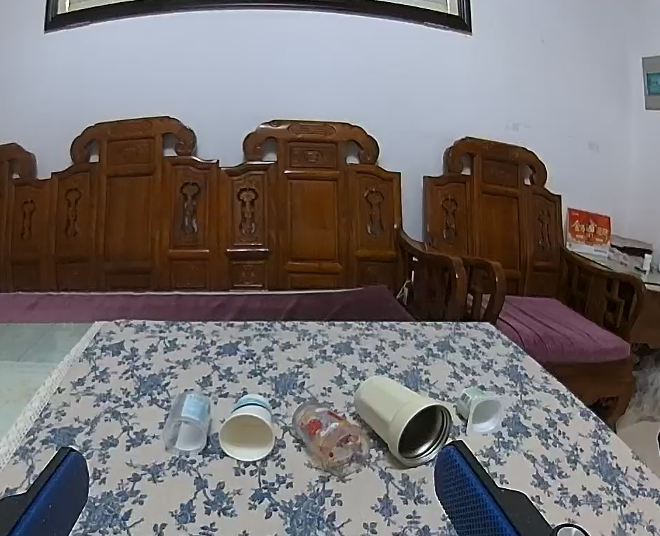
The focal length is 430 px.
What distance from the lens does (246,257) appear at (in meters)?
1.60

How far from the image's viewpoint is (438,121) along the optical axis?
5.636ft

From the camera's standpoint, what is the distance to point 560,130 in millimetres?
1793

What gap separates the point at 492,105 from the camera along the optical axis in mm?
1733

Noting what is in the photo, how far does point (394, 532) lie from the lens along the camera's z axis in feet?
1.33

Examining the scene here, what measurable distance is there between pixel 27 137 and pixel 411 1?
173.4 centimetres

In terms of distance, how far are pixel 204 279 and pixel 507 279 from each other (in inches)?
49.76

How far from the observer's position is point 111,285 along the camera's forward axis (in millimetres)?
1539

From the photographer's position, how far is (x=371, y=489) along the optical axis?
473 millimetres

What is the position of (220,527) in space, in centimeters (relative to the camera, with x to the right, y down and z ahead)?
(-11.1, 27.6, 39.0)

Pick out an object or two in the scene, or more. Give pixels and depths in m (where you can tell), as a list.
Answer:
- clear plastic cup [188,420]
- small white cup [480,409]: 0.600 m
- cream steel-lined tumbler [402,419]: 0.508 m
- patterned glass [331,435]
- carved wooden sofa [165,229]: 1.570 m
- white paper cup [247,426]: 0.505 m

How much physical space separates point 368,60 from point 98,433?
5.360 feet

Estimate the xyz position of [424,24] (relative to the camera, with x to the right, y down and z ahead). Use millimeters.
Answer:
(433, -1046, 1612)

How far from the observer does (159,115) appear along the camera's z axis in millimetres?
1553

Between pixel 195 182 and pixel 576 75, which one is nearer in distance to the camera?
pixel 195 182

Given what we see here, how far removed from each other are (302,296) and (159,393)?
0.92 metres

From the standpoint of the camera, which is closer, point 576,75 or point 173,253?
point 173,253

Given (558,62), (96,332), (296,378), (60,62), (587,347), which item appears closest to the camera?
(296,378)
